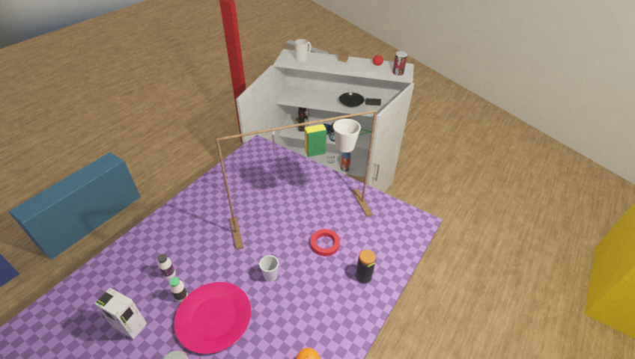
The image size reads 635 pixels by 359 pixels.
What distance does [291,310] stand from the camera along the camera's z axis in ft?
4.20

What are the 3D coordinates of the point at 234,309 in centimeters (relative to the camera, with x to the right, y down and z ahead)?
(-28.2, 43.8, 127.3)

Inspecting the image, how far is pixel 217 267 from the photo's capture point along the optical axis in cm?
139.5

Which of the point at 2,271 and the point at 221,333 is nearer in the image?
the point at 221,333

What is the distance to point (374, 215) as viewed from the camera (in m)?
1.59

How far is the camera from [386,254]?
4.756 ft

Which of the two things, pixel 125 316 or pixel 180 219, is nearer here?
pixel 125 316

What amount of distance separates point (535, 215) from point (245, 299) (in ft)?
6.69

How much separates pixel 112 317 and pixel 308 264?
2.132 feet

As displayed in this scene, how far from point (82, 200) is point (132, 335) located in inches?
50.16

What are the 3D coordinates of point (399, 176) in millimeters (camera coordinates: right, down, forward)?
(585, -24, 2694)

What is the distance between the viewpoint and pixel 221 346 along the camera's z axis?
117.2cm

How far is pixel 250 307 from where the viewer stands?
126.3cm

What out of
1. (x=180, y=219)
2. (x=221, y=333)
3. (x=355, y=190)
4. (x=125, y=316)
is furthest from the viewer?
(x=355, y=190)

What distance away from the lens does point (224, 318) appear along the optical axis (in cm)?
125.0

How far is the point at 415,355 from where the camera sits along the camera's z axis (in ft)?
5.88

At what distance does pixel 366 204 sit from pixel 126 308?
964 mm

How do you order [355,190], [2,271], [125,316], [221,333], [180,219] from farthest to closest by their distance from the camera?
[2,271]
[355,190]
[180,219]
[221,333]
[125,316]

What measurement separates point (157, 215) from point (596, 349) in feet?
7.03

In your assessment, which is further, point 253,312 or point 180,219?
point 180,219

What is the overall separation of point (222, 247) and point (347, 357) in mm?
616

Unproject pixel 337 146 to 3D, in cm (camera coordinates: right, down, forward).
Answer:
(6.8, -11.5, 130.1)

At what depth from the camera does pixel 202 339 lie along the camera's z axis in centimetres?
119.7
